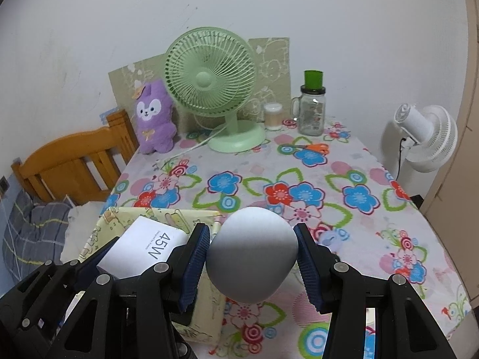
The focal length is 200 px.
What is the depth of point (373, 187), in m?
0.380
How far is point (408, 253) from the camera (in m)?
0.247
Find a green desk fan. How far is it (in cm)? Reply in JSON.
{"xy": [213, 82], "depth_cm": 37.8}
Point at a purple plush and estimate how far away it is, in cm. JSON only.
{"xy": [153, 115], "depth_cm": 52.1}
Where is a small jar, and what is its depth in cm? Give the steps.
Pixel: (273, 115)
Opposite edges: (272, 102), (275, 130)
Span in the image = sqrt((275 - 272)^2 + (130 - 102)^2) = 28 px
Actual span ≈ 8.5 cm
Distance from the camera = focal length * actual span / span in the image = 200 * 8.5 / 28 = 60.7 cm
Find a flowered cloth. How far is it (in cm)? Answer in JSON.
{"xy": [318, 182], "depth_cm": 41.1}
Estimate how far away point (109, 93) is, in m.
0.529
